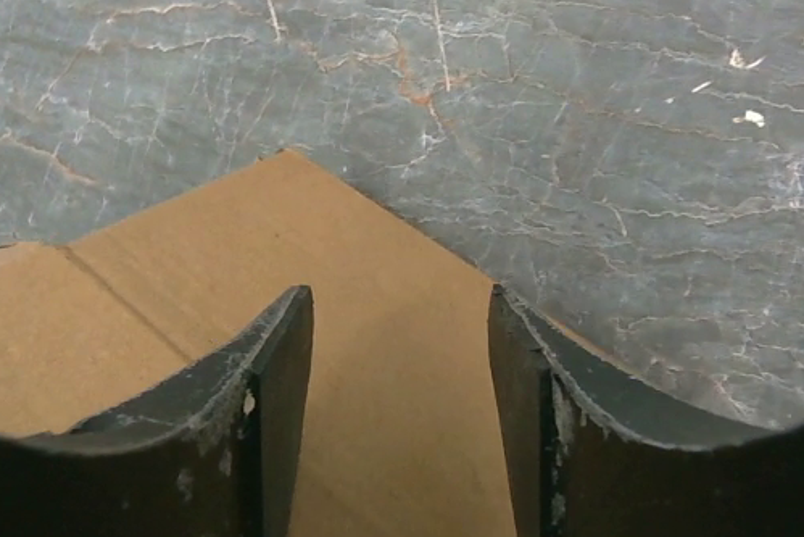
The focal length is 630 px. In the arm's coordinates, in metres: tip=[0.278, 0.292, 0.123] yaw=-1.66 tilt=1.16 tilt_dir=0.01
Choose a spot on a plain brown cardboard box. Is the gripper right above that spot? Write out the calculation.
Plain brown cardboard box: at (33, 337)
Where the gripper would land: (428, 320)
Gap right in the image ~ -0.093 m
Gap up in the image ~ -0.006 m
Image right, in the arm's axes = (cos(yaw), sin(yaw)) = (cos(-1.66), sin(-1.66)) = (-0.089, -0.996)
Image up, in the arm's axes = (-sin(yaw), cos(yaw)) = (0.996, -0.089)
Move = gap right * image right + gap up * image up = -0.093 * (-0.089, -0.996) + (-0.006) * (0.996, -0.089) = (0.002, 0.093) m
Goal = tip + move = (0.278, 0.292) + (0.002, 0.093) = (0.280, 0.385) m
Distance to move = sqrt(0.002**2 + 0.093**2) = 0.093 m
Lined up (within 0.02 m)? 0.093 >= 0.02, so no
